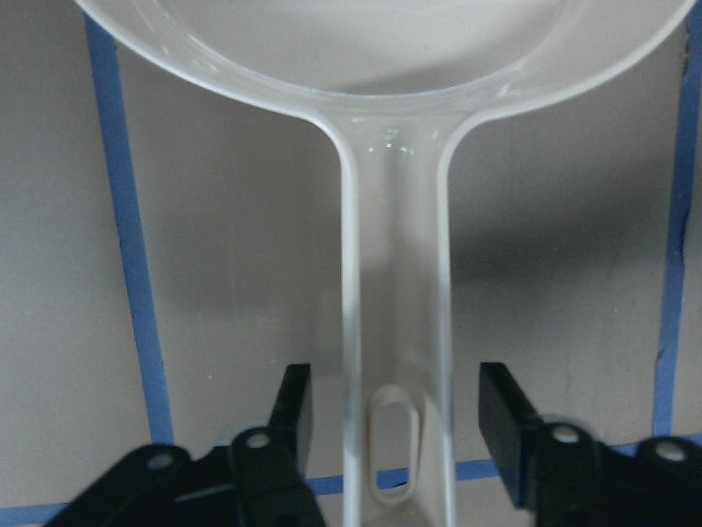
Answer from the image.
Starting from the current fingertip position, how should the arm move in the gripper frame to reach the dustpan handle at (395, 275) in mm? 0 left, 33 up, 12 forward
